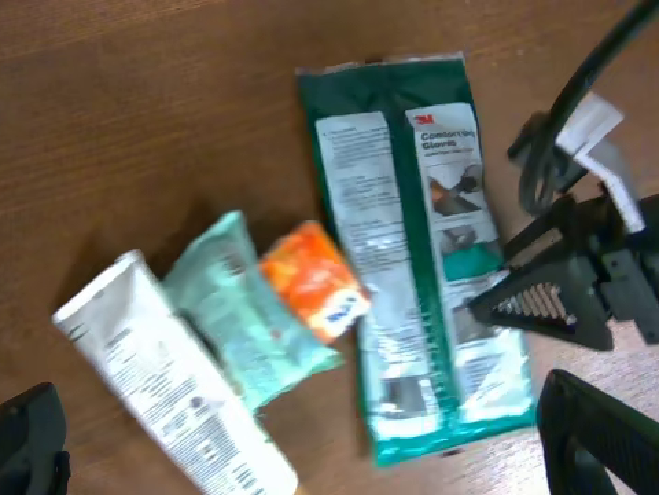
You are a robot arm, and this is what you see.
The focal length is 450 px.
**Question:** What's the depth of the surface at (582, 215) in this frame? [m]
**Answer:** 0.282 m.

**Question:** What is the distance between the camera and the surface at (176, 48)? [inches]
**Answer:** 12.4 in.

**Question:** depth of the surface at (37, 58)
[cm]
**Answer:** 29.0 cm.

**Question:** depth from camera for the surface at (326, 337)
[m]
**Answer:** 0.305 m.

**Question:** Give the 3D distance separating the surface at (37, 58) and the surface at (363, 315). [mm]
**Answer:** 291 mm.

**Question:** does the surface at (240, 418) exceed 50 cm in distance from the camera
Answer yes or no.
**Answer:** No.

